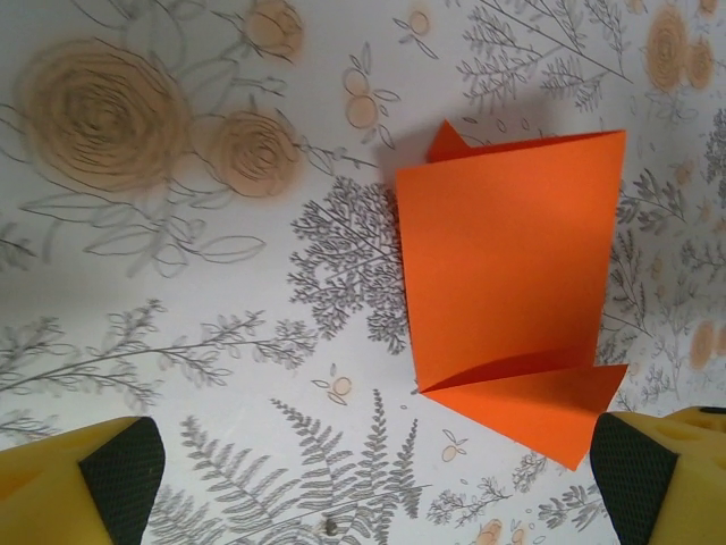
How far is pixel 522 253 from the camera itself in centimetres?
18.7

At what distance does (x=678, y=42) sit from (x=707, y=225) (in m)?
0.130

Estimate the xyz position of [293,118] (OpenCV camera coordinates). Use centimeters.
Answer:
(-2.4, -5.1, 14.5)

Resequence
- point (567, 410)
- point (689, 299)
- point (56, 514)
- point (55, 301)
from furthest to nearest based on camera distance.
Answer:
1. point (689, 299)
2. point (567, 410)
3. point (55, 301)
4. point (56, 514)

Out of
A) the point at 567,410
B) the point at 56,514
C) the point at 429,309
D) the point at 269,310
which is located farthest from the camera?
the point at 567,410

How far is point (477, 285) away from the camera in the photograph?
0.608 feet

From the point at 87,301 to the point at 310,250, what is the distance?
0.069m

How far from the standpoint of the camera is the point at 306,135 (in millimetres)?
149

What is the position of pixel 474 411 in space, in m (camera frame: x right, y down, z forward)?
(0.051, 0.066, 0.210)

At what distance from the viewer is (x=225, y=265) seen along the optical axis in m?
0.141

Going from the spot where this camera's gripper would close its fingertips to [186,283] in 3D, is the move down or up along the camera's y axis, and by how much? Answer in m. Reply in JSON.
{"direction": "up", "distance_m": 0.031}

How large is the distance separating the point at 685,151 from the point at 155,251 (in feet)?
1.038

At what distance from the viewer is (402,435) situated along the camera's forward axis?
19.1 centimetres

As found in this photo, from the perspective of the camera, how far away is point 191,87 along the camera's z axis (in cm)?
12.8

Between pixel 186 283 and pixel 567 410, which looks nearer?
pixel 186 283

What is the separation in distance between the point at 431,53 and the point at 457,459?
0.590 feet

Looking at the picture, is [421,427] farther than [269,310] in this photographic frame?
Yes

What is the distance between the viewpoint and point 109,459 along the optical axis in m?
0.077

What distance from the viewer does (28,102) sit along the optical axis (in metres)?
0.110

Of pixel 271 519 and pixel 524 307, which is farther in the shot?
pixel 524 307

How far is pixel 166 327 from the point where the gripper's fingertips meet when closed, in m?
0.077

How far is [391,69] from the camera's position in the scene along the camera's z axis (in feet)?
0.531

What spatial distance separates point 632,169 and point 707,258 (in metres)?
0.128

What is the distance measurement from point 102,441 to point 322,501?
0.388 feet

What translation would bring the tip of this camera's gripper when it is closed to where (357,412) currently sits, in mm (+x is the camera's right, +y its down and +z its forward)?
(-5, 21, 83)

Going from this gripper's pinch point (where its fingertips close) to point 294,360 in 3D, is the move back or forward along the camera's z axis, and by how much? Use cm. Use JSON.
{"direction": "forward", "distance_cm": 6.5}

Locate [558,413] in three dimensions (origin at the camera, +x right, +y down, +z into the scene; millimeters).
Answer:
(103, 75, 236)
